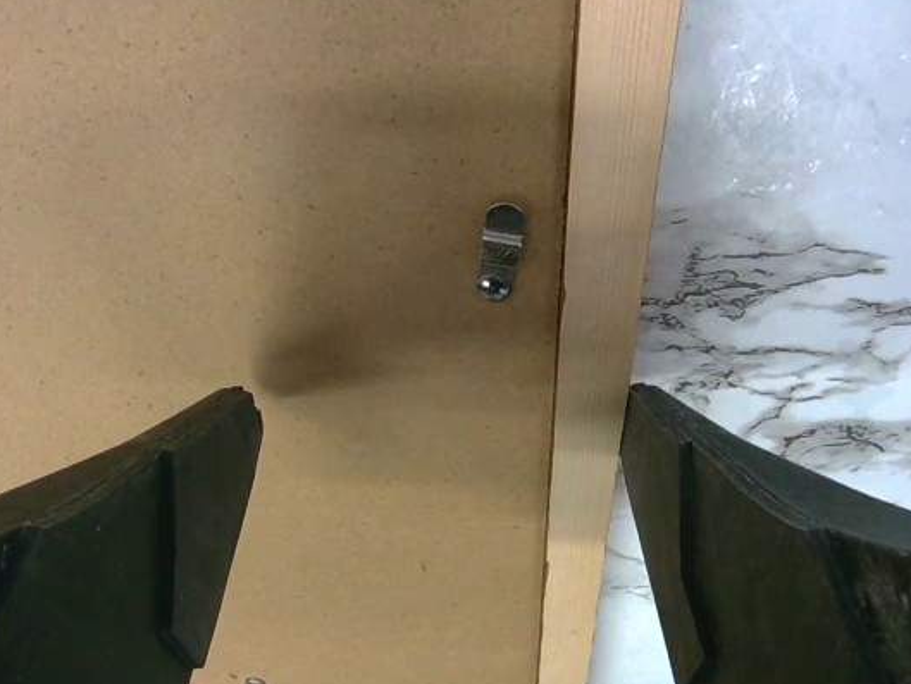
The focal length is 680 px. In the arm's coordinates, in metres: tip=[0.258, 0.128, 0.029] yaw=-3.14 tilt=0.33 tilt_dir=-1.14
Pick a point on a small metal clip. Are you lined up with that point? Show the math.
Small metal clip: pixel (501, 236)
Where the gripper would land: (442, 375)
Gap right in the image ~ 0.013 m
Gap up in the image ~ 0.036 m
Image right, in the arm's axes = (cos(yaw), sin(yaw)) = (cos(-3.14), sin(-3.14)) = (-1.000, -0.002)
Image up, in the arm's axes = (-sin(yaw), cos(yaw)) = (0.002, -1.000)
Move = gap right * image right + gap up * image up = 0.013 * (-1.000, -0.002) + 0.036 * (0.002, -1.000) = (-0.013, -0.036) m
New position = tip + move = (0.258, 0.128) + (-0.013, -0.036) = (0.245, 0.092) m
Distance to move = sqrt((-0.013)**2 + (-0.036)**2) = 0.038 m
Lined up (within 0.02 m)? 0.038 >= 0.02, so no
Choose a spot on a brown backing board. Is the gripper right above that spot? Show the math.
Brown backing board: pixel (219, 130)
Where the gripper would land: (442, 375)
Gap right in the image ~ -0.043 m
Gap up in the image ~ 0.056 m
Image right, in the arm's axes = (cos(yaw), sin(yaw)) = (cos(-3.14), sin(-3.14)) = (-1.000, -0.002)
Image up, in the arm's axes = (-sin(yaw), cos(yaw)) = (0.002, -1.000)
Move = gap right * image right + gap up * image up = -0.043 * (-1.000, -0.002) + 0.056 * (0.002, -1.000) = (0.043, -0.056) m
New position = tip + move = (0.258, 0.128) + (0.043, -0.056) = (0.301, 0.072) m
Distance to move = sqrt(0.043**2 + (-0.056)**2) = 0.071 m
Lined up (within 0.02 m)? 0.071 >= 0.02, so no
